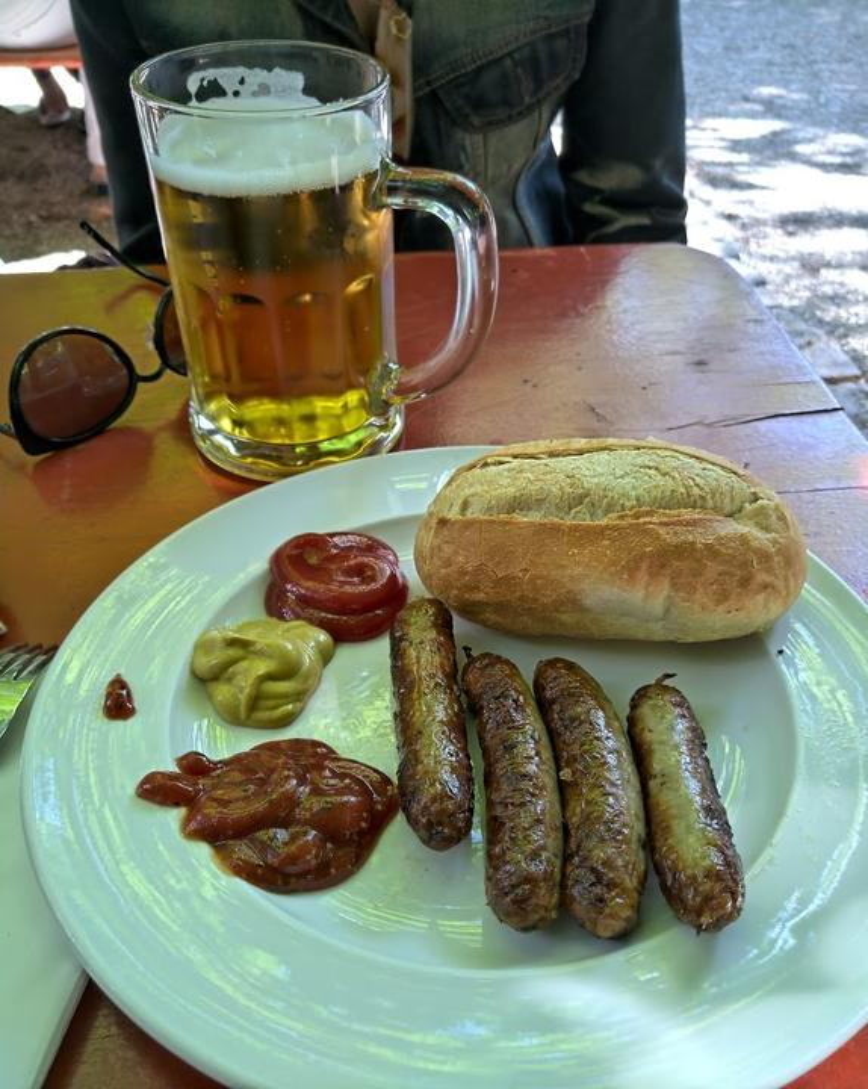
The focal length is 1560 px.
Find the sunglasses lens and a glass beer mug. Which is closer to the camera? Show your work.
Sunglasses lens: at (71, 386), depth ≈ 60.2 cm
Glass beer mug: at (295, 250), depth ≈ 53.2 cm
Depths: 53.2 < 60.2
Closer to the camera: glass beer mug
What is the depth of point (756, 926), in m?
0.411
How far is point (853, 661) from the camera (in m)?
0.484
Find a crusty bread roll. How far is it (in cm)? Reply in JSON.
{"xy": [611, 542], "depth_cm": 49.4}
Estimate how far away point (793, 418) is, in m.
0.623
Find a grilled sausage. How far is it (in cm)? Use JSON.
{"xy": [516, 796], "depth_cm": 43.2}
